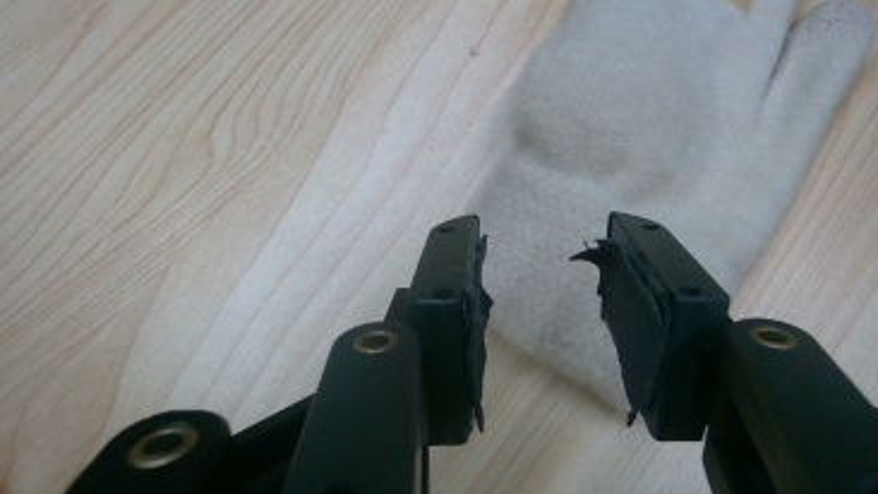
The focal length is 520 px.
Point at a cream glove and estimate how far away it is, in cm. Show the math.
Position in the image: (622, 161)
Edges: (521, 72), (773, 230)
Span in pixels = sqrt((773 - 521)**2 + (230 - 72)**2) = 297 px
Physical span ~ 9.5 cm
Distance from the camera = focal length * physical span / span in pixels = 520 * 9.5 / 297 = 16.6 cm
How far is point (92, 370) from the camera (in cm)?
15.0
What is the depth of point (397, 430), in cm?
5.9
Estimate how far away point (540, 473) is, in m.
0.14
